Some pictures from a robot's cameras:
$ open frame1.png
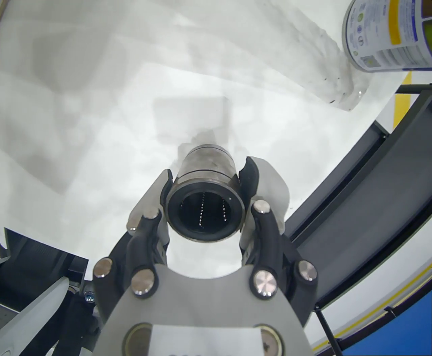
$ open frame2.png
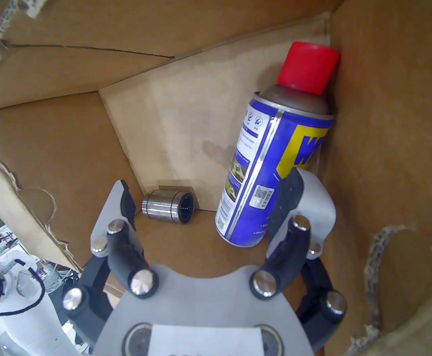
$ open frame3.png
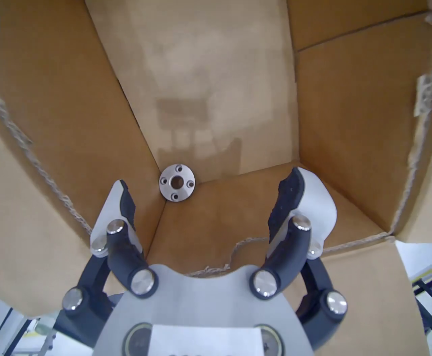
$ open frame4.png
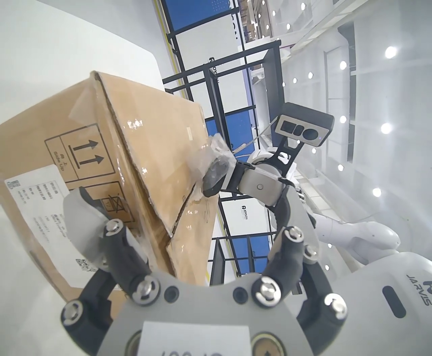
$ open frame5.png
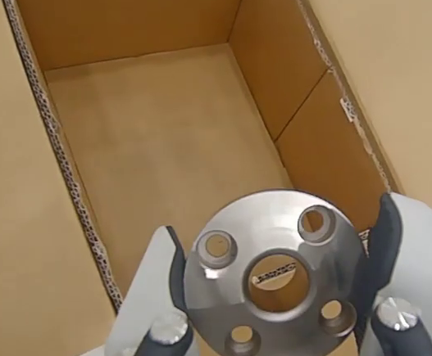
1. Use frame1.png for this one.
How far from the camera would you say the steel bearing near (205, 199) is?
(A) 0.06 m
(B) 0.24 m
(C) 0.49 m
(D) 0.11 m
D
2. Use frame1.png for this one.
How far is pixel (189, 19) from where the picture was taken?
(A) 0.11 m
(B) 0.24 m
A
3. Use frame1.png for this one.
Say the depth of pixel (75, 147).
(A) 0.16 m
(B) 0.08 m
A
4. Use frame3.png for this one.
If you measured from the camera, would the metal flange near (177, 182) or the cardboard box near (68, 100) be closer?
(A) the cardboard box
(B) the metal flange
A
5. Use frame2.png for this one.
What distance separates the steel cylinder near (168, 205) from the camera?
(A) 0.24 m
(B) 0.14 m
A
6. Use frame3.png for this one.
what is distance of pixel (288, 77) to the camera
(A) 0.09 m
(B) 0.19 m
B
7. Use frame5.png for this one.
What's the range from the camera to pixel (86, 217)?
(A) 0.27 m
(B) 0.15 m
A
